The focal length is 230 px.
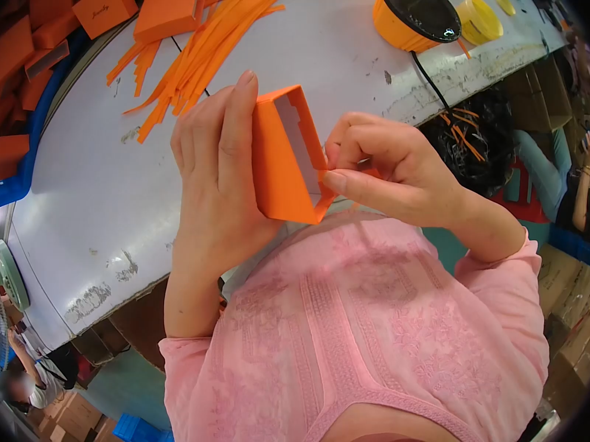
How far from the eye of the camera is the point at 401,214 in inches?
5.58

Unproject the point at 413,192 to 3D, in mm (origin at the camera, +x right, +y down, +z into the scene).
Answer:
(80, -19, 137)

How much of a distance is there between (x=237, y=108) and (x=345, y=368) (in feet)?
0.667

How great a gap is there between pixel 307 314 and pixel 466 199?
6.95 inches

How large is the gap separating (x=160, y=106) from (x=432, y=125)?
64.2 centimetres

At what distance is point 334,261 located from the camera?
26.3 cm

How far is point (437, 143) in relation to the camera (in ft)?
1.728

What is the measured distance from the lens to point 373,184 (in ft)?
0.474

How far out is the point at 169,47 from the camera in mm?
205

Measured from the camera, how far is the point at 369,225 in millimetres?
287

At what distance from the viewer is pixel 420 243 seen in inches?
9.76

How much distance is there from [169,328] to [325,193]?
269mm

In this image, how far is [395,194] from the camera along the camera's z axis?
0.139 meters

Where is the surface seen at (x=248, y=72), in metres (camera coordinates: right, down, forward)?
(-0.025, -0.083, 0.106)

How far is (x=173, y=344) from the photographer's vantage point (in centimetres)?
23.7

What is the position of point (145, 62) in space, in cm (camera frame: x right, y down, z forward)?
(-20.7, -22.2, 20.6)

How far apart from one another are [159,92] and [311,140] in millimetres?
225
